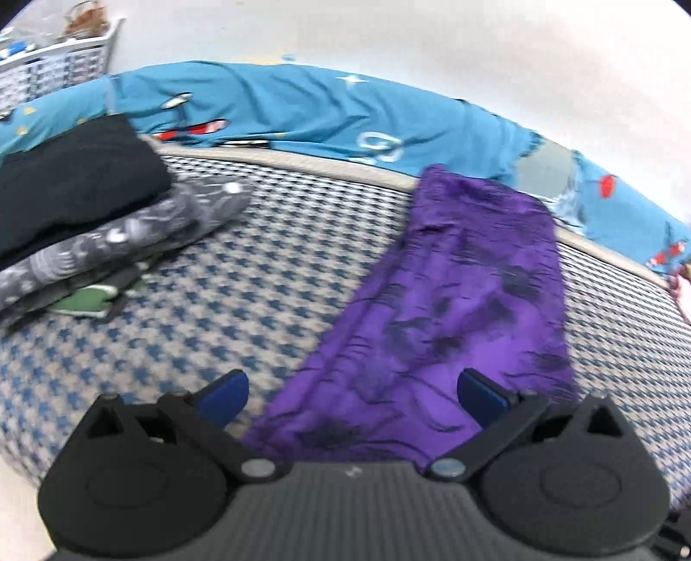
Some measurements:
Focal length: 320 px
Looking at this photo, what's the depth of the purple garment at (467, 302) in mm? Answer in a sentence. The depth is 284 mm.
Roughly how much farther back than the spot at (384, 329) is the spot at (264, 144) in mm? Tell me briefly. Around 239 mm, I think.
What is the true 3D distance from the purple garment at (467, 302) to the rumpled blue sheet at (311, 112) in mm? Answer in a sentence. The distance is about 410 mm.
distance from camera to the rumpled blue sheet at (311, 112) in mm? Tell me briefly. Close to 478 mm.
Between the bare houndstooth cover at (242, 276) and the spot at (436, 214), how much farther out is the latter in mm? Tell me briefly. 58 mm, approximately.
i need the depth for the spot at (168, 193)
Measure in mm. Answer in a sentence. It's 239 mm away.
